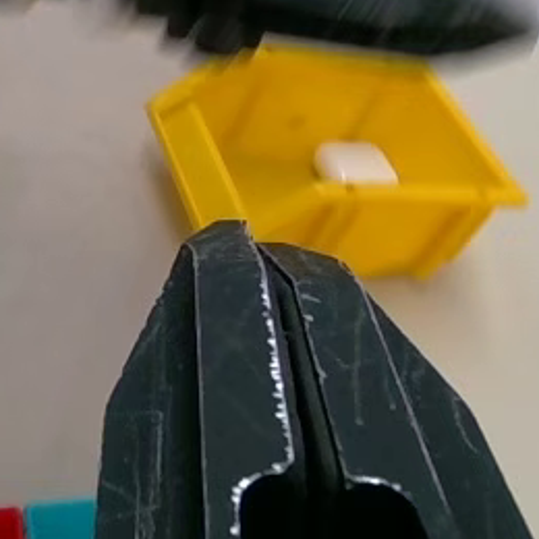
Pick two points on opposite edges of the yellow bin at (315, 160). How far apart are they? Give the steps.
True size ≈ 19.3 cm
Endpoints: (160, 142), (514, 183)
Size in pixels = sqrt((514 - 160)^2 + (183 - 142)^2) = 356 px
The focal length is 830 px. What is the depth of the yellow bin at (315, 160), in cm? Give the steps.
Distance = focal length * true size / size in pixels = 830 * 19.3 / 356 = 45.0 cm
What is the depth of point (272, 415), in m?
0.061
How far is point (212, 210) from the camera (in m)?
0.395
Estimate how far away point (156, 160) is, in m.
0.456
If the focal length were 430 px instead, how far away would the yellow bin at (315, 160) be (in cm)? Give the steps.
Distance = focal length * true size / size in pixels = 430 * 19.3 / 356 = 23.3 cm
